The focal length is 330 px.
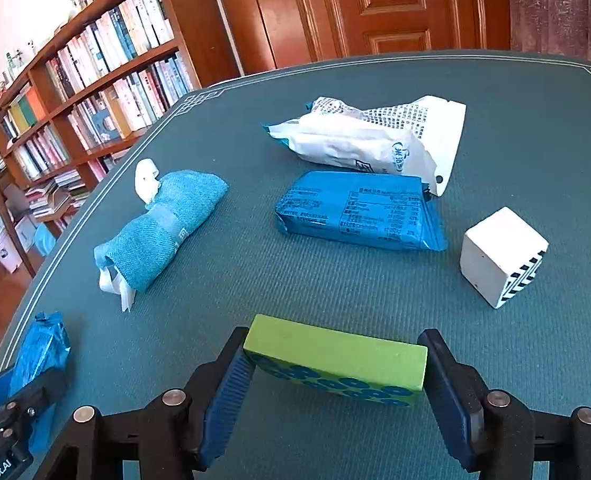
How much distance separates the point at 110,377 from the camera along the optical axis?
0.171m

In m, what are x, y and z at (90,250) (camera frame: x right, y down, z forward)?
(-0.205, 0.009, 0.279)

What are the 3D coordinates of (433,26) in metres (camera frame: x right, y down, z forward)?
(0.367, -0.607, 0.711)

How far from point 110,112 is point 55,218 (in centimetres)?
86.8

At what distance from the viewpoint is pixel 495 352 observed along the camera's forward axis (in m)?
0.118

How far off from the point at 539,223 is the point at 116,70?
1159 mm

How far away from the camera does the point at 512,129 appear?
0.218m

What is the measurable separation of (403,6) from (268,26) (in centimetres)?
40.3

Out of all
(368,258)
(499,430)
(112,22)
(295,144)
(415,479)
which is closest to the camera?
(499,430)

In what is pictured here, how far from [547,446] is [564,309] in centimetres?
9.6

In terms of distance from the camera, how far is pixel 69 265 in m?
0.276

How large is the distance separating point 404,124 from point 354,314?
0.409 ft

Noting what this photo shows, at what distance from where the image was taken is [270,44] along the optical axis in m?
0.887

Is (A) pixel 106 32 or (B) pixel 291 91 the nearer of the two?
(B) pixel 291 91

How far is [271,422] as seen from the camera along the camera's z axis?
0.130 meters

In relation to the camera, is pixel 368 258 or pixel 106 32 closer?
pixel 368 258

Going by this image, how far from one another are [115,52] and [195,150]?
0.899 metres

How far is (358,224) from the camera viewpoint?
17.1cm

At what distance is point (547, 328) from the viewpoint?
0.374ft

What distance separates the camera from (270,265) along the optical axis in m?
0.194

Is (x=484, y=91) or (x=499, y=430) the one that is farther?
(x=484, y=91)

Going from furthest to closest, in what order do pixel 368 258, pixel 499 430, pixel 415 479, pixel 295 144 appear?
pixel 295 144 > pixel 368 258 > pixel 415 479 > pixel 499 430

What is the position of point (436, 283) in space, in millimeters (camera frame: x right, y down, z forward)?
(71, 22, 152)
